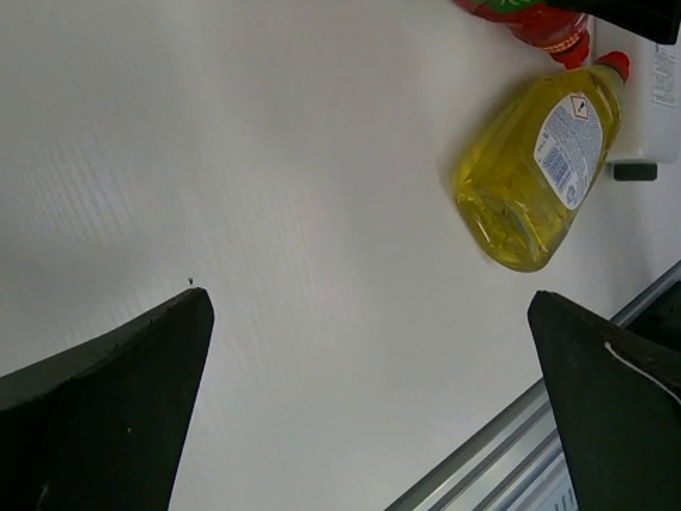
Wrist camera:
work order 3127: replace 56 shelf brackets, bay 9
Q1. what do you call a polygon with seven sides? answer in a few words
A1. a heptagon

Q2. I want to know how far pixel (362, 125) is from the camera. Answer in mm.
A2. 315mm, roughly.

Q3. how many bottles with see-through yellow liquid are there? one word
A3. one

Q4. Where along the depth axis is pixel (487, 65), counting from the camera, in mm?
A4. About 375mm from the camera.

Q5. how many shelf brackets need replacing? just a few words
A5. 56 shelf brackets

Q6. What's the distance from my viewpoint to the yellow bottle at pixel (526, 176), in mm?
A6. About 347mm from the camera.

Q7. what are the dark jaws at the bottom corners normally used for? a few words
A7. gripping and picking up objects

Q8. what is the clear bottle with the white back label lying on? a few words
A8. a pale, whitish surface

